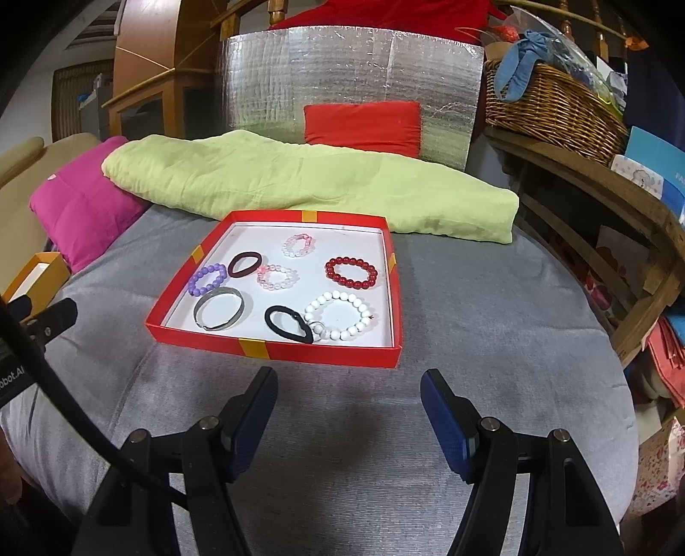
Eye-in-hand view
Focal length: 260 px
(1) The spot at (221,347) or the spot at (189,249), which one's closer?
Solution: The spot at (221,347) is in front.
(2) Is the spot at (330,420) more remote from the camera than the spot at (399,492)? Yes or no?
Solution: Yes.
(3) does the spot at (373,510) exceed 3 inches in distance from the camera
Yes or no?
Solution: Yes.
